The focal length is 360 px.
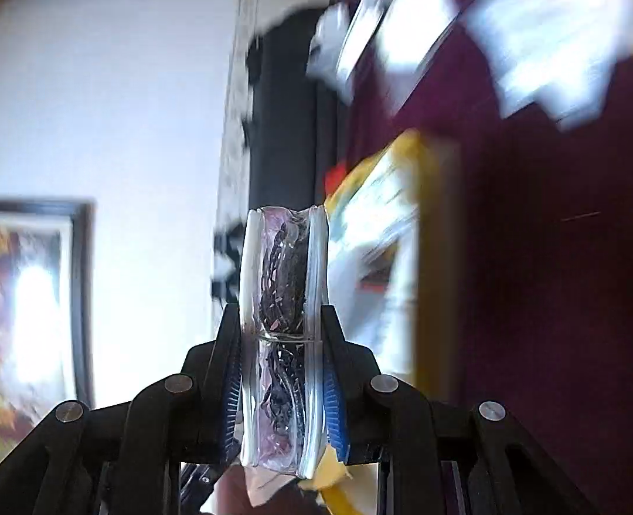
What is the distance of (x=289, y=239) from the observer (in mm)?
105

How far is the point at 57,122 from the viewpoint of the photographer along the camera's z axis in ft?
4.10

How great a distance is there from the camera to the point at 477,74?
0.19 m

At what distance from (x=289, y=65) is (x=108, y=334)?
1344 millimetres

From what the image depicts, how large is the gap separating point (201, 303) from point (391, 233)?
1.33 m

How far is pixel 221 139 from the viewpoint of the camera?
1433 millimetres

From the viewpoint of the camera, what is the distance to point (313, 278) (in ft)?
0.34

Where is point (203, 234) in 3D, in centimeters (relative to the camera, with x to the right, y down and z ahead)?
(-46.2, -9.3, 143.4)

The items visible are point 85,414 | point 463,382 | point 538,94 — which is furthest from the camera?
point 463,382

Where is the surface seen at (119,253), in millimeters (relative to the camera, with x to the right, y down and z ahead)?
(-818, -6, 1356)

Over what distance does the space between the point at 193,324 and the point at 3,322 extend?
0.99 m

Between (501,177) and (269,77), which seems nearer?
(501,177)

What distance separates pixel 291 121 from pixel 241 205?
41.4 centimetres

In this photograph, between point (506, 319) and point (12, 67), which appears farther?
point (12, 67)

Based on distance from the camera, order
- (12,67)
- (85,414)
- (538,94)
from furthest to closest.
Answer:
(12,67), (538,94), (85,414)

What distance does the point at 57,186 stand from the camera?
127.1 cm

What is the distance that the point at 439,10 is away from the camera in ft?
0.72

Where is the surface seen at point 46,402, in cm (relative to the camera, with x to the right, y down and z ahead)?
(-127.3, 74.1, 128.8)

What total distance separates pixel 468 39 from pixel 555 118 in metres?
0.10

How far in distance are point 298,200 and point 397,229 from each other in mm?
1070

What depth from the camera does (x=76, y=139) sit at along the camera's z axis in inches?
50.37

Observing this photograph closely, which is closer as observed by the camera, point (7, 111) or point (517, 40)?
point (517, 40)

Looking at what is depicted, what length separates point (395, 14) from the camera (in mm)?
291
